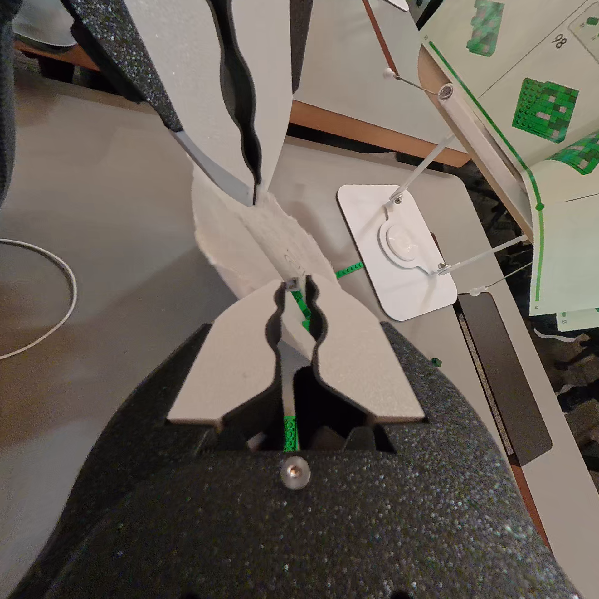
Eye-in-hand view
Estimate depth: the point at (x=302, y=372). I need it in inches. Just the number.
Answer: 10.8
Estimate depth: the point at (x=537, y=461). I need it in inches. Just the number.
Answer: 14.4
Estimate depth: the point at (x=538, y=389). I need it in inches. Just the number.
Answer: 16.6
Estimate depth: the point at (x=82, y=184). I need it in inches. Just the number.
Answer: 9.8
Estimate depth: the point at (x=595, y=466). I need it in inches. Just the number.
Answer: 53.9
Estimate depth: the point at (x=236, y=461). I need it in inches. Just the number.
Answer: 2.0
